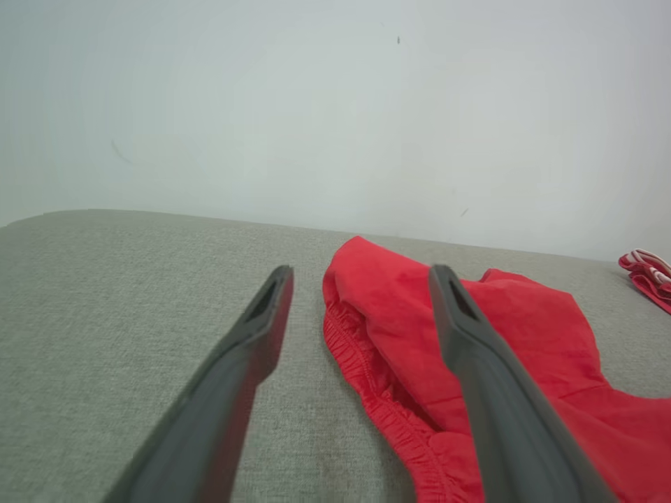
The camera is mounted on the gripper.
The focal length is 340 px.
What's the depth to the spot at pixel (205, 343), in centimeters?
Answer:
About 22.8 centimetres.
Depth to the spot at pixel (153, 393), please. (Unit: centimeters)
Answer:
It's about 19.4 centimetres away.
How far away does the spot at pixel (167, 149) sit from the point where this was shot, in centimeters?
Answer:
The spot at pixel (167, 149) sits about 50.3 centimetres away.
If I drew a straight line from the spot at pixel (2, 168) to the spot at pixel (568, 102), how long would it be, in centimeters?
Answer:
86.4 centimetres
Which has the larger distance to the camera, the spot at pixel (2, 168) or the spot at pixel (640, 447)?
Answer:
I'd go with the spot at pixel (2, 168).
